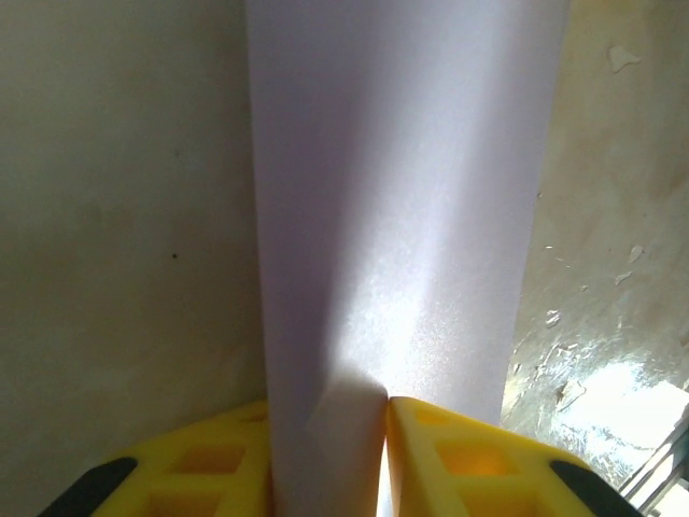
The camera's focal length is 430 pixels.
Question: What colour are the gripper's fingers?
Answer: Yellow with black parts

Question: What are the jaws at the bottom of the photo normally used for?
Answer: They are used to grip and hold objects.

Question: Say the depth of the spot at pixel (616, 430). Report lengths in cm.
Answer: 19.6cm

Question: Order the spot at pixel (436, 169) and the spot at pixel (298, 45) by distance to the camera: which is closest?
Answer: the spot at pixel (298, 45)

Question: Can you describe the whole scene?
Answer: A long, pale lavender sheet runs from the top of the photo down to a yellow gripper at the bottom. The surface behind it is a dull beige with small marks and flaky spots. Bright light reflects off the sheet and off the surface at the lower right.

